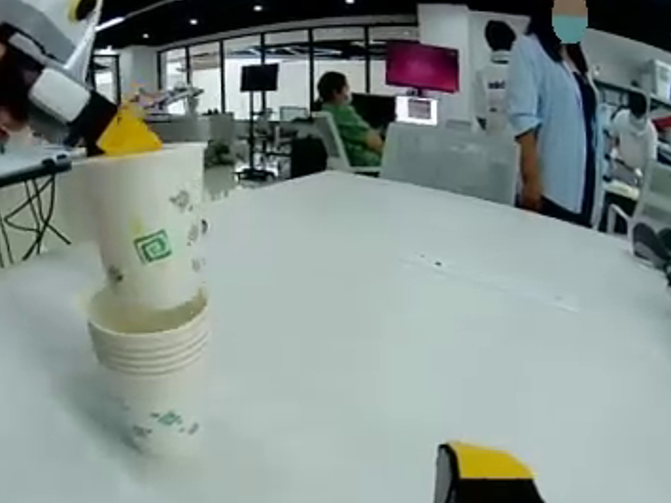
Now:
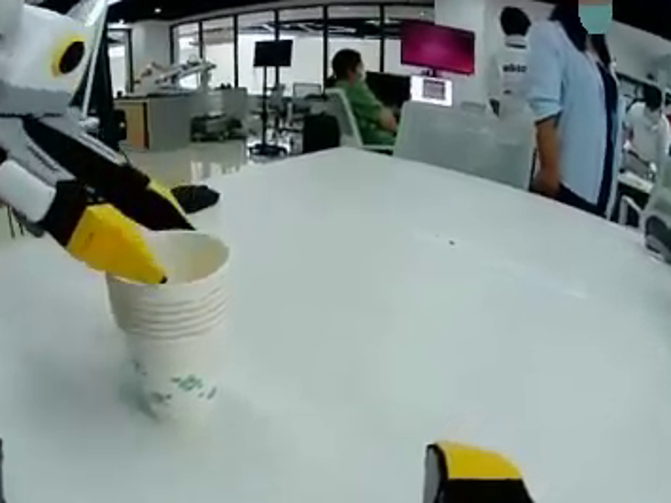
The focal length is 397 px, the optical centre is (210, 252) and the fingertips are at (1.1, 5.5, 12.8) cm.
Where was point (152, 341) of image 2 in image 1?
[133, 377]
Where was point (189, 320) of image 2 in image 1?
[170, 356]
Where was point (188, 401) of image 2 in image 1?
[168, 436]
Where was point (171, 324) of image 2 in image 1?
[151, 360]
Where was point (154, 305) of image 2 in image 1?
[134, 342]
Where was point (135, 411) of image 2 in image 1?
[118, 442]
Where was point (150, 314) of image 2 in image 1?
[130, 352]
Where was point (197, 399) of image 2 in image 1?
[178, 434]
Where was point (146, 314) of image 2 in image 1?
[126, 352]
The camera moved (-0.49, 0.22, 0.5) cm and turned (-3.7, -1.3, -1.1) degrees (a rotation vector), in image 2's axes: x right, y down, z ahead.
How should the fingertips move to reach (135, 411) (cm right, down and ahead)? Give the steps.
Same point in image 1: (118, 442)
Lens distortion: too large to triangulate
Depth by eye: about 26.5 cm
Right of the camera: about -5.4 cm
Down from the camera: about 11.4 cm
From the fingertips = (right, down, depth) - fingertips = (-5.4, 11.4, 26.5) - (1.1, 5.5, 12.8) = (-6.5, 5.9, 13.7) cm
Would closing now pinch that exact spot? no
